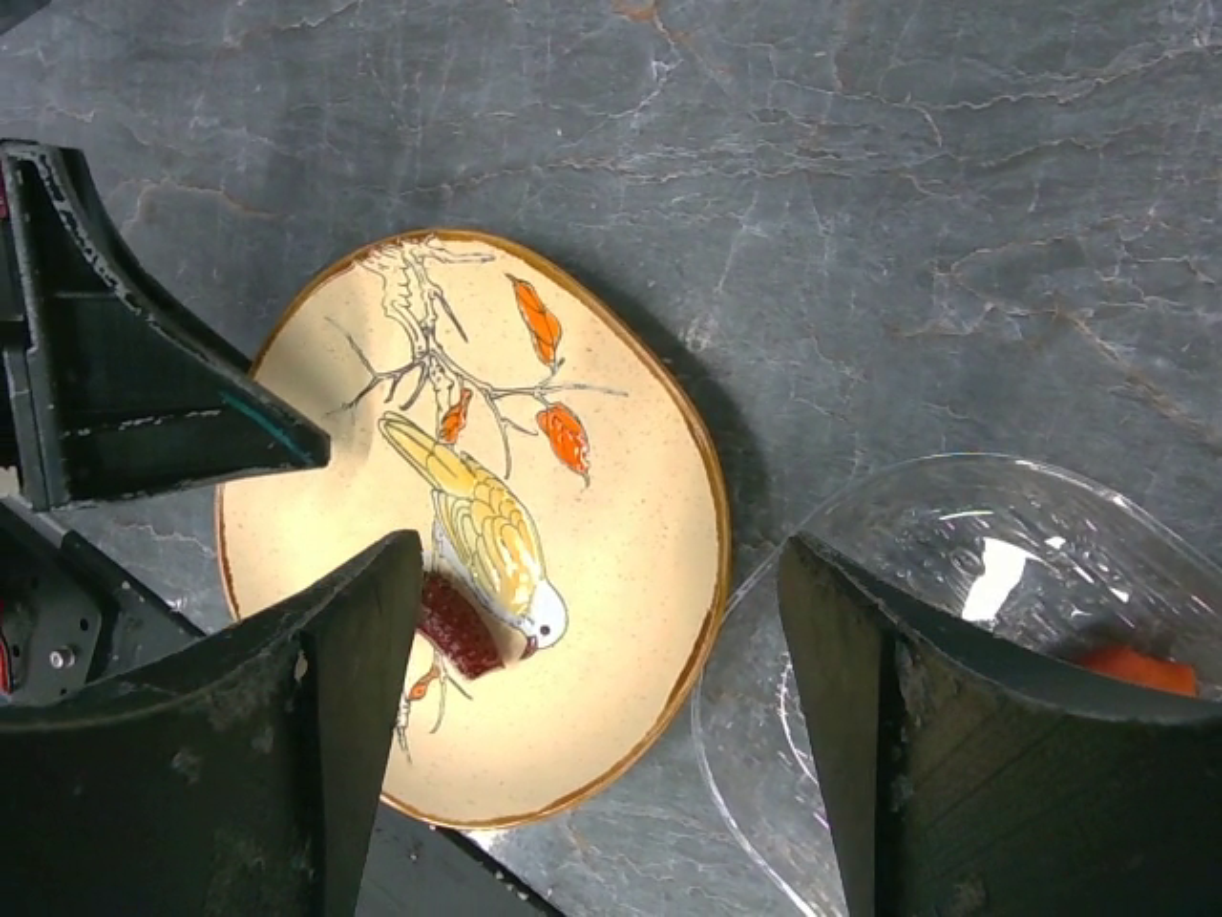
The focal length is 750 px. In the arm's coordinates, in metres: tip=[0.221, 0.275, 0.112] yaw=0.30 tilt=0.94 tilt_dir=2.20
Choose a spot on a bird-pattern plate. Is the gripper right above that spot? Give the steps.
Bird-pattern plate: pixel (499, 419)
Spot straight below the gripper: (700, 517)
Gap right in the picture ≈ -0.074 m
Gap up in the picture ≈ 0.030 m
Picture right, in the arm's axes = (cos(yaw), sin(yaw)) = (cos(0.30), sin(0.30)) = (0.955, 0.296)
Picture up, in the arm's axes = (-sin(yaw), cos(yaw)) = (-0.296, 0.955)
Move = gap right × picture right + gap up × picture up = -0.074 × (0.955, 0.296) + 0.030 × (-0.296, 0.955) = (-0.080, 0.007) m
Goal = tip + move = (0.221, 0.275) + (-0.080, 0.007) = (0.141, 0.282) m
Distance to move = √((-0.080)² + 0.007²) = 0.080 m
Lined up (within 0.02 m)? 0.080 ≥ 0.02, so no
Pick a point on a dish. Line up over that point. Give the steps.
Dish: pixel (1020, 545)
Spot straight below the gripper: (700, 517)
Gap right in the picture ≈ 0.087 m
Gap up in the picture ≈ -0.008 m
Picture right, in the arm's axes = (cos(yaw), sin(yaw)) = (cos(0.30), sin(0.30)) = (0.955, 0.296)
Picture up, in the arm's axes = (-sin(yaw), cos(yaw)) = (-0.296, 0.955)
Move = gap right × picture right + gap up × picture up = 0.087 × (0.955, 0.296) + (-0.008) × (-0.296, 0.955) = (0.085, 0.018) m
Goal = tip + move = (0.221, 0.275) + (0.085, 0.018) = (0.306, 0.293) m
Distance to move = √(0.085² + 0.018²) = 0.087 m
Lined up before moving (within 0.02 m)? 0.087 ≥ 0.02, so no
